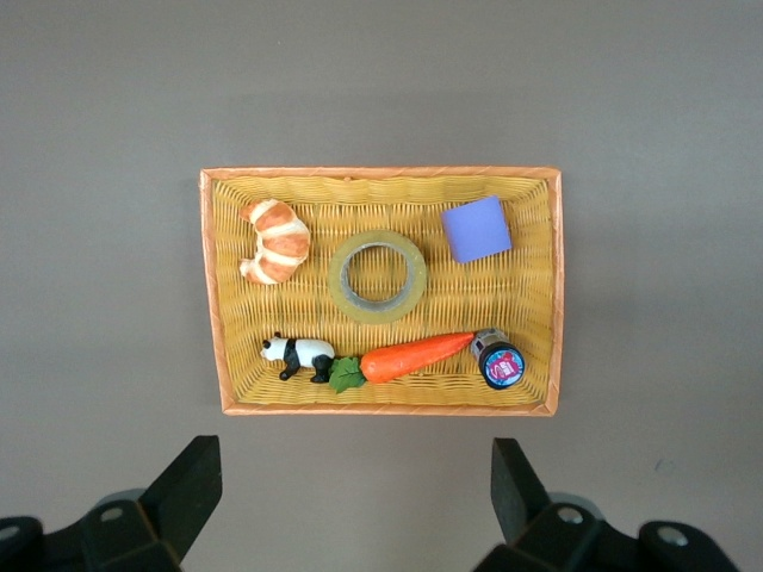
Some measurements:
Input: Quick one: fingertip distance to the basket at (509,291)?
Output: 446 mm
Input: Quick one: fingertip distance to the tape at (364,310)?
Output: 376 mm
